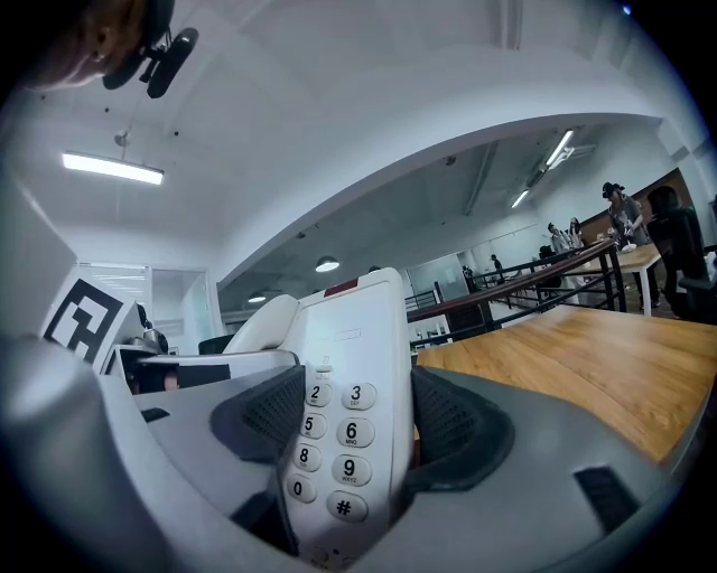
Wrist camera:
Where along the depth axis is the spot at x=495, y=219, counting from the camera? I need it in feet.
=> 16.6
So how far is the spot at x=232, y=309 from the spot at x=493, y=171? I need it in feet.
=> 27.4
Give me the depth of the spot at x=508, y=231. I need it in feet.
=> 16.0
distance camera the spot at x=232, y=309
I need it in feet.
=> 15.0
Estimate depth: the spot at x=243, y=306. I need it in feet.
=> 15.9
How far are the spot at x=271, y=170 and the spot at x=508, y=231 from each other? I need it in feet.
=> 24.3
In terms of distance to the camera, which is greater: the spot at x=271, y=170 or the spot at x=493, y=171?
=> spot at x=493, y=171
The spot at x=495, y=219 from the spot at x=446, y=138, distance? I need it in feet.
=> 20.3
